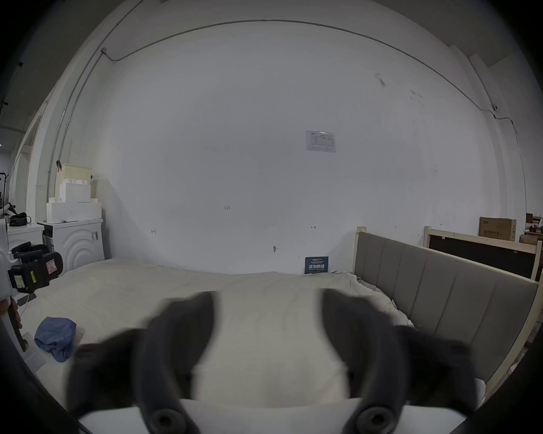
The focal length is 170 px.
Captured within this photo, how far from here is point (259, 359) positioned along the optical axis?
40.6 centimetres

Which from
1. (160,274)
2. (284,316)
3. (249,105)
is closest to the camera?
(284,316)

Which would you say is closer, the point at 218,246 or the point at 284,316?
the point at 284,316

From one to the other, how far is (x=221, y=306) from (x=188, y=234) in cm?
68.5

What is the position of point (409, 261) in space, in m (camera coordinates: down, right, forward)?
(0.189, 0.584, 0.560)

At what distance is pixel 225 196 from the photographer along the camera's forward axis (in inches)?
46.39

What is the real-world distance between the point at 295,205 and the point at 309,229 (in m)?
0.19

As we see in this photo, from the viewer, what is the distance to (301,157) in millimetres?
1171

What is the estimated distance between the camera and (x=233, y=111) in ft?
3.77

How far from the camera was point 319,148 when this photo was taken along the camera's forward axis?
3.837 feet

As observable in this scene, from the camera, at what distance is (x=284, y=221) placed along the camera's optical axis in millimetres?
1189

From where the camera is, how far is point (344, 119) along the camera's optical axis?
1.16 meters

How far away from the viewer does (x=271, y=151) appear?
3.831 ft

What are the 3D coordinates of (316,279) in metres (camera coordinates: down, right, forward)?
(0.401, 0.288, 1.041)

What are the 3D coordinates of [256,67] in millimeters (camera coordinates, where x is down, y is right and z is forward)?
(-1306, -128, 1126)

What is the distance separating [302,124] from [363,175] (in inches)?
23.90

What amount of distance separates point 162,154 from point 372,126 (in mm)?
1760

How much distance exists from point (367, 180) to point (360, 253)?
0.57 metres

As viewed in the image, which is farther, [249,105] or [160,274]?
[249,105]

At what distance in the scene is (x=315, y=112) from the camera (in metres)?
1.15

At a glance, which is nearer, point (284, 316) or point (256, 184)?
point (284, 316)

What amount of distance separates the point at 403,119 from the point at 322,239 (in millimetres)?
1421

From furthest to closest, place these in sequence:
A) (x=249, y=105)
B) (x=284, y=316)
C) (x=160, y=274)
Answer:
1. (x=249, y=105)
2. (x=160, y=274)
3. (x=284, y=316)
